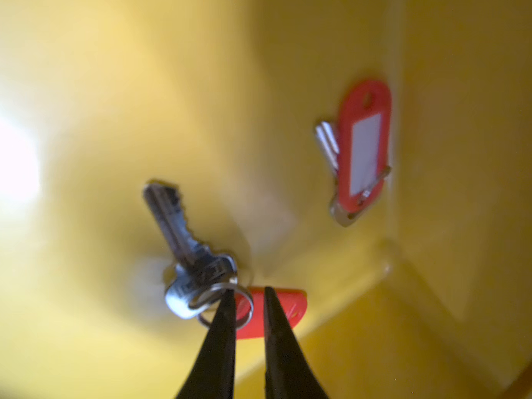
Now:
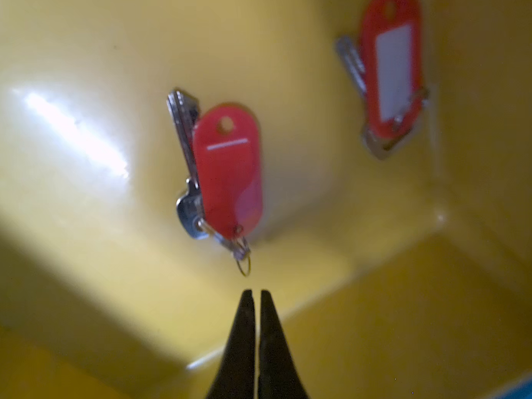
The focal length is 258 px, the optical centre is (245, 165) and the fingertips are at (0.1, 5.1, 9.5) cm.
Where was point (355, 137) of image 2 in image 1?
[325, 206]
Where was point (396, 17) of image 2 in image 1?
[370, 107]
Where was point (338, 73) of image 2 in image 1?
[314, 150]
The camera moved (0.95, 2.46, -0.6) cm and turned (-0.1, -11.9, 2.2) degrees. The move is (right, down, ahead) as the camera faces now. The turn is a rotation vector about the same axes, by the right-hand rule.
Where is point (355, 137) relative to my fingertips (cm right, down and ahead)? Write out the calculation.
Same point in image 1: (325, 206)
Lens distortion: small
With the camera's turn undone = (325, 206) rotated by (0.1, 11.9, -2.2) degrees = (390, 205)
Shift in y = 205 - 137 = 68 px
Pixels from centre = 205 - 165 = 40 px
Depth = (focal length * move down - pixels from centre * move ahead) / shift = (258 * 2.46 - 40 * (-0.6)) / 68 = (634.68 - (-24)) / 68 = 658.68 / 68 = 9.7 cm
Right of the camera = (x - centre x) * depth / focal length = (355 - 245) * 9.7 / 258 = 4.1 cm
Down from the camera = (y - centre y) * depth / focal length = (137 - 165) * 9.7 / 258 = -1.1 cm
Offset = (right, down, depth) - fingertips = (4.1, -1.1, 9.7) - (0.1, 5.1, 9.5) = (4.0, -6.2, 0.2) cm
Between the fingers? no
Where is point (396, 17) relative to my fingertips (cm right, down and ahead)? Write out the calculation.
Same point in image 1: (370, 107)
Lens distortion: small, but non-square pixels can throw off triangulation
Depth: about 8.5 cm
Right of the camera: about 5.0 cm
Down from the camera: about -4.5 cm
Offset = (right, down, depth) - fingertips = (5.0, -4.5, 8.5) - (0.1, 5.1, 9.5) = (4.9, -9.6, -1.0) cm
Between the fingers? no
